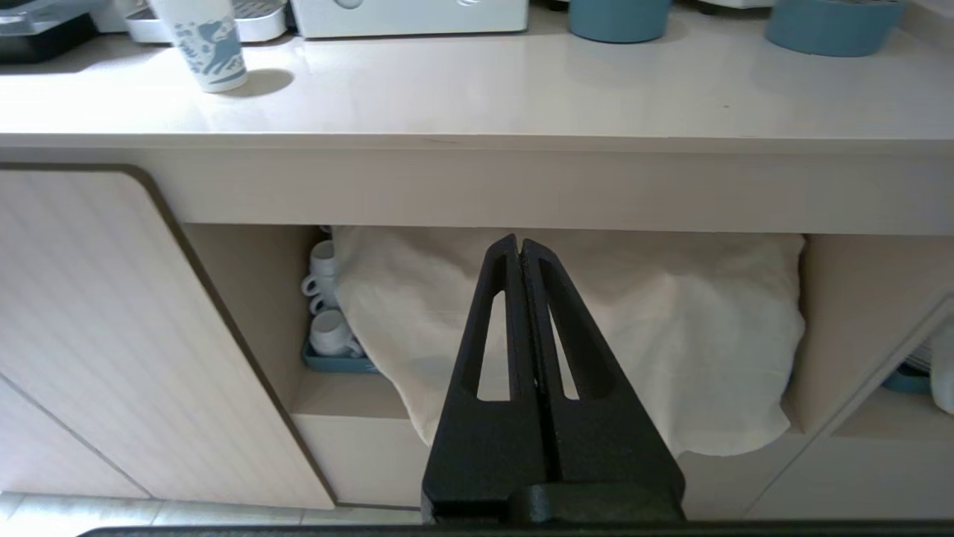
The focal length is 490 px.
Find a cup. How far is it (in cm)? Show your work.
Pixel: (332, 338)
Opposite edges: (317, 314), (341, 355)
Span in pixels = sqrt((341 - 317)^2 + (355 - 314)^2) = 48 px
True span: about 8.2 cm
Depth = focal length * true span / span in pixels = 490 * 8.2 / 48 = 83.7 cm
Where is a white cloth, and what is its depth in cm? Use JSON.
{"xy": [690, 293], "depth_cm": 69.3}
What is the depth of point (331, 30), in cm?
61.5
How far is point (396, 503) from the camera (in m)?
1.022
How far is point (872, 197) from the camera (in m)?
0.445
